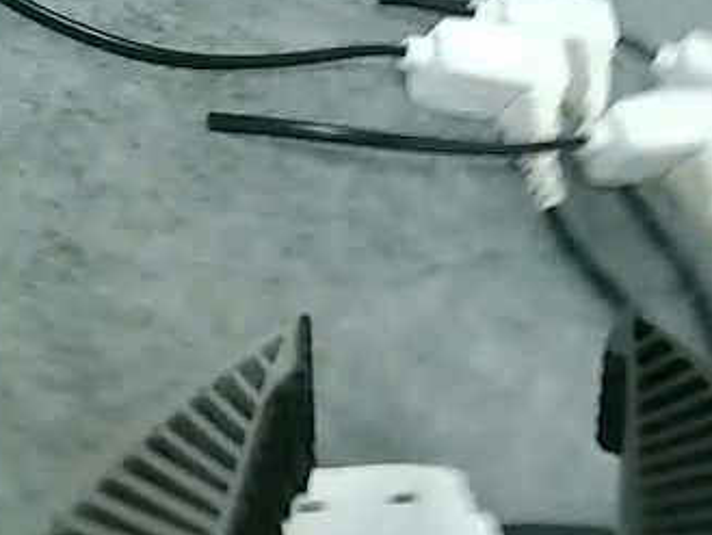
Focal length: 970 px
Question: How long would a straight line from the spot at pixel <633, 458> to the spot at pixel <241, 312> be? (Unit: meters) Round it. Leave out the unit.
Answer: 0.16

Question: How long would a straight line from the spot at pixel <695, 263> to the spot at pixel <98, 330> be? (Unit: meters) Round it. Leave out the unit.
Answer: 0.22

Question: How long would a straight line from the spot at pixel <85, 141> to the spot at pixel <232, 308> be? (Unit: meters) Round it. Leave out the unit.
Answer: 0.06

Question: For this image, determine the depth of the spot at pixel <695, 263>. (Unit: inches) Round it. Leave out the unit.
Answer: 14

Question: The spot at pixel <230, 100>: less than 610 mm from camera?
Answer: Yes.

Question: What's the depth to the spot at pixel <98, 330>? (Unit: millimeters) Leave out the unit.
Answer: 227

